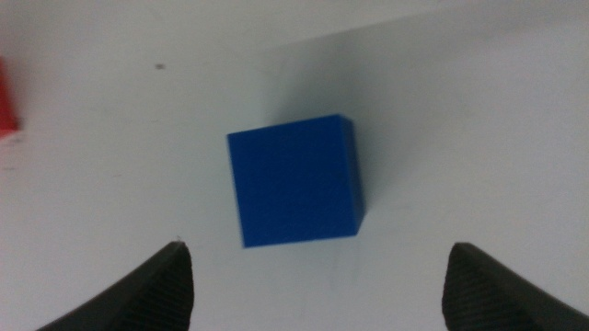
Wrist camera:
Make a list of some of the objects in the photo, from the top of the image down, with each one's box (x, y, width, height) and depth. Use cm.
- red block: [0, 58, 18, 80]; 26.4 cm
- blue cube: [227, 115, 137, 132]; 17.9 cm

